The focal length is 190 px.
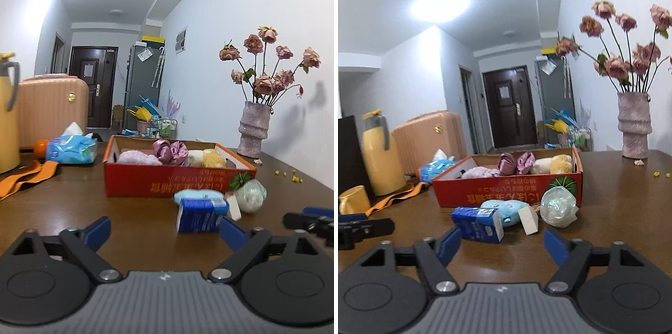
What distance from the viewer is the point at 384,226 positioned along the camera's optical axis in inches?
6.56

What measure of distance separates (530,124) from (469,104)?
166.8cm

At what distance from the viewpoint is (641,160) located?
511 millimetres

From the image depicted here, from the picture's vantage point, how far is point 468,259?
254 millimetres

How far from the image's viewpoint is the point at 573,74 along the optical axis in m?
2.480

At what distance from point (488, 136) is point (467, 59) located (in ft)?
6.665

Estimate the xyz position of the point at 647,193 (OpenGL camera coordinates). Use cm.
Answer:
(32.4, -5.1, -34.1)

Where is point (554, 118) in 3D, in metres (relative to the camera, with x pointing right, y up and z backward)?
(0.777, 0.779, -2.897)

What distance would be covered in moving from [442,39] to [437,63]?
0.561 metres

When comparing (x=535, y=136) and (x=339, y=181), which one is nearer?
(x=339, y=181)

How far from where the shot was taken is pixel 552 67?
110.31 inches

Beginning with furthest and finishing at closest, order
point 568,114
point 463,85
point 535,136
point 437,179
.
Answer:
point 535,136 > point 463,85 > point 568,114 > point 437,179

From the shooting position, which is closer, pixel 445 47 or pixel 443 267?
pixel 443 267

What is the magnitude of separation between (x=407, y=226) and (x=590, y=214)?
0.377 m

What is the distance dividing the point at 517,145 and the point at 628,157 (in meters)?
4.451

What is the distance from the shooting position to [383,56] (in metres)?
2.732

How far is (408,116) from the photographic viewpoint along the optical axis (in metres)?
2.972

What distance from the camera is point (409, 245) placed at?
0.991ft

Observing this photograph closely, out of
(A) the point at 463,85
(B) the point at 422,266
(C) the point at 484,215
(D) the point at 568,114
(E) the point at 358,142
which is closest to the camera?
(B) the point at 422,266

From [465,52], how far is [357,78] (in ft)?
8.338

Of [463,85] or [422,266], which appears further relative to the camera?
[463,85]

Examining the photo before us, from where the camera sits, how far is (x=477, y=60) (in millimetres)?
4526

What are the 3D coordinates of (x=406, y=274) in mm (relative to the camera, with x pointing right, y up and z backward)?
(-144, -151, -217)
